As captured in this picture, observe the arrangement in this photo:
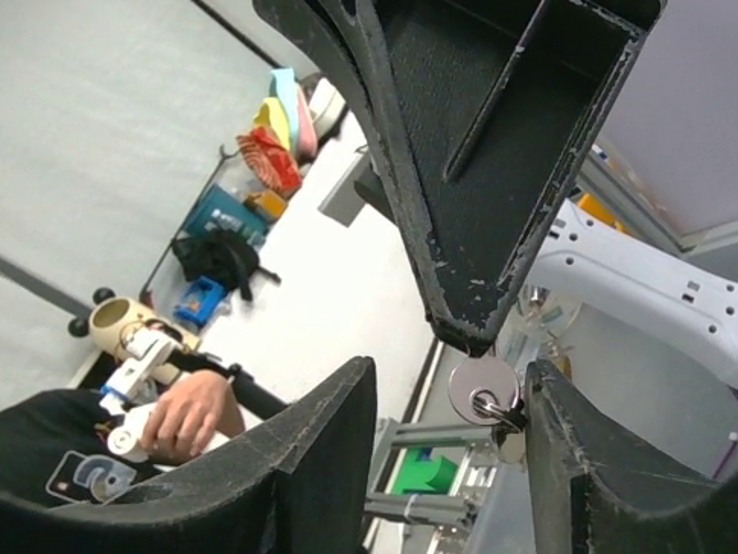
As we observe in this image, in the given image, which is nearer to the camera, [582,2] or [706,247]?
[582,2]

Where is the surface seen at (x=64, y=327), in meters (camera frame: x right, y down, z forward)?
(-1.098, 0.189, 2.627)

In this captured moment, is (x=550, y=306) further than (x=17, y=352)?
No

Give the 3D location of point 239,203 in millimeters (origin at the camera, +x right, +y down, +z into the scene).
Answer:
(-534, -314, 2946)

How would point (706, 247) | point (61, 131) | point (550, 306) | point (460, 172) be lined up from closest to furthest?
point (460, 172) → point (706, 247) → point (550, 306) → point (61, 131)

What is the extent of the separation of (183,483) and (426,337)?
9.768 feet

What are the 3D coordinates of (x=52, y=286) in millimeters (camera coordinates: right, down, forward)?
(-1146, 38, 2645)

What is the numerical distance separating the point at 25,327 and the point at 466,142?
107.61 inches

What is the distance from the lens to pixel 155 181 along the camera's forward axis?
2.945 meters

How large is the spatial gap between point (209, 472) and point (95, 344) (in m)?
2.762

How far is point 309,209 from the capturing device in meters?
2.958

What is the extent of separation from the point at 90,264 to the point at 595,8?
2.802 metres

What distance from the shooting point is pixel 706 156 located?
68.9 centimetres

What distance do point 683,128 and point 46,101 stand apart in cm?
273.4

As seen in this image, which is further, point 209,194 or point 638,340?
point 209,194

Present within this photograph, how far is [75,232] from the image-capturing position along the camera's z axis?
273.1 centimetres

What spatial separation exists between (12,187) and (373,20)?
2863mm

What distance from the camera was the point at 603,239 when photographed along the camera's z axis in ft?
1.515

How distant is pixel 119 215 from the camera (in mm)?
2828

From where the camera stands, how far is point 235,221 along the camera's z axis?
9.304 ft

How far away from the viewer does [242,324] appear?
8.748 ft

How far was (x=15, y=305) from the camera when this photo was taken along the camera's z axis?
258.3cm

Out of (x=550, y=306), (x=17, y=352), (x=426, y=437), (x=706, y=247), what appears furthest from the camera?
(x=17, y=352)
